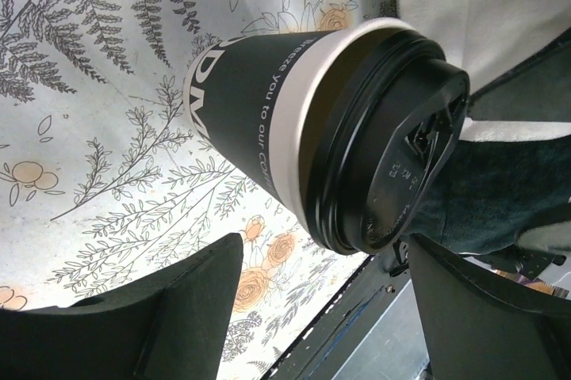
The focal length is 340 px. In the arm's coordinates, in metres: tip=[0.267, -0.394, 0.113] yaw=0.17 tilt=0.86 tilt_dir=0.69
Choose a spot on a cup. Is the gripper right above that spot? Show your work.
Cup: at (328, 108)
Where the gripper would land: (213, 170)
Gap right in the image ≈ -0.013 m (measured in the arm's xy plane; from this camera angle, the point appears right of the landing spot)
Gap up in the image ≈ 0.060 m
Image right, in the arm's axes = (cos(yaw), sin(yaw)) = (cos(0.17), sin(0.17)) = (0.986, 0.169)
Image up, in the arm's axes = (-sin(yaw), cos(yaw)) = (-0.169, 0.986)
Move = gap right * image right + gap up * image up = -0.013 * (0.986, 0.169) + 0.060 * (-0.169, 0.986) = (-0.023, 0.057) m
Goal = tip + move = (0.267, -0.394) + (-0.023, 0.057) = (0.244, -0.337) m
Length of the move = sqrt((-0.023)^2 + 0.057^2) = 0.061 m
Lined up (within 0.02 m)? 0.061 >= 0.02, so no
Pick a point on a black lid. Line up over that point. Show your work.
Black lid: at (393, 124)
Where the gripper would land: (213, 170)
Gap right in the image ≈ -0.001 m
Gap up in the image ≈ 0.056 m
Image right, in the arm's axes = (cos(yaw), sin(yaw)) = (cos(0.17), sin(0.17)) = (0.986, 0.169)
Image up, in the arm's axes = (-sin(yaw), cos(yaw)) = (-0.169, 0.986)
Move = gap right * image right + gap up * image up = -0.001 * (0.986, 0.169) + 0.056 * (-0.169, 0.986) = (-0.010, 0.055) m
Goal = tip + move = (0.267, -0.394) + (-0.010, 0.055) = (0.257, -0.339) m
Length of the move = sqrt((-0.010)^2 + 0.055^2) = 0.056 m
Lined up before the move (within 0.02 m)? 0.056 >= 0.02, so no
